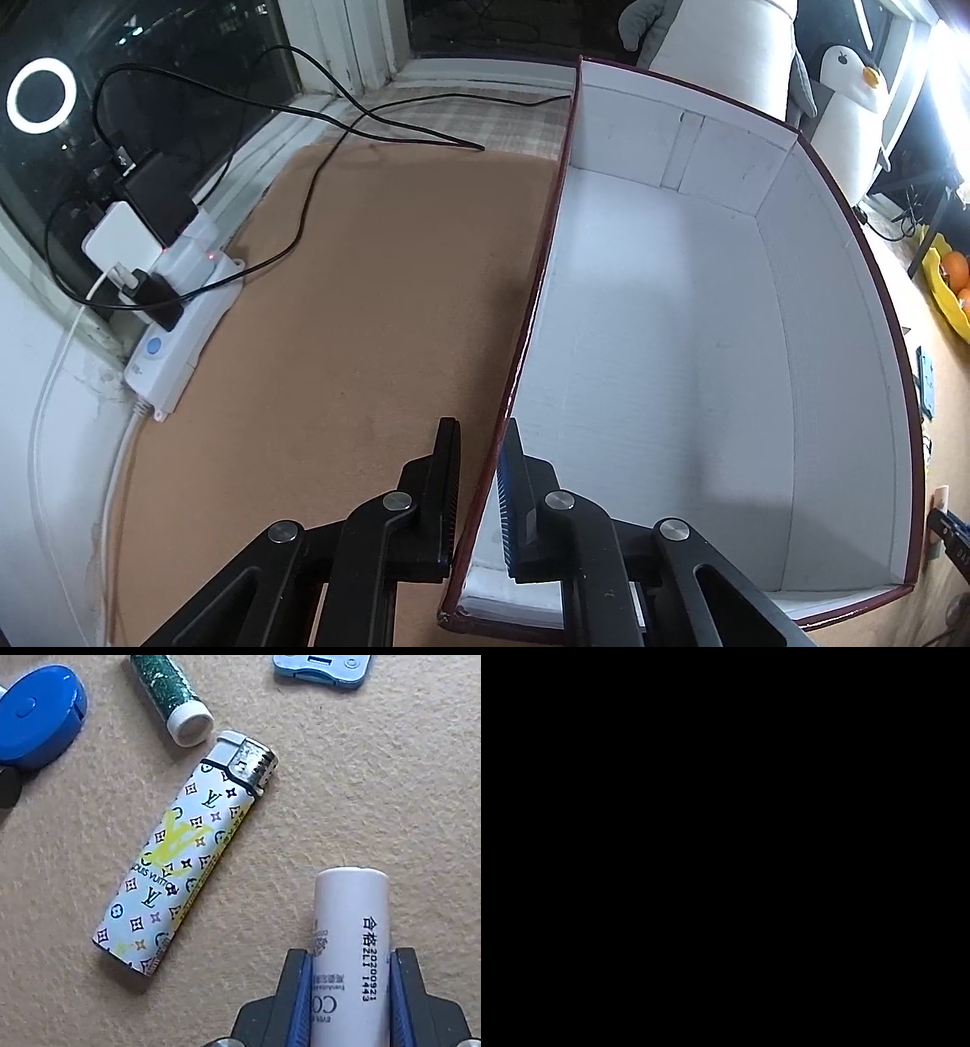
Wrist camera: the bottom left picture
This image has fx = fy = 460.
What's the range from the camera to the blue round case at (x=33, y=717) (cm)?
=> The camera is 17.5 centimetres from the blue round case at (x=33, y=717).
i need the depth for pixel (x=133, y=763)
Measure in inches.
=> Roughly 6.7 inches from the viewpoint.
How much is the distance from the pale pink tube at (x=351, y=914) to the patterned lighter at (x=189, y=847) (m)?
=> My estimate is 0.054 metres.
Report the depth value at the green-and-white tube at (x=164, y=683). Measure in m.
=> About 0.163 metres.
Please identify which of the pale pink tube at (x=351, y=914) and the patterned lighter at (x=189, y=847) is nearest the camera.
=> The pale pink tube, it seems.
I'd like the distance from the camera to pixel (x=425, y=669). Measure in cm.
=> 16.1 centimetres, roughly.
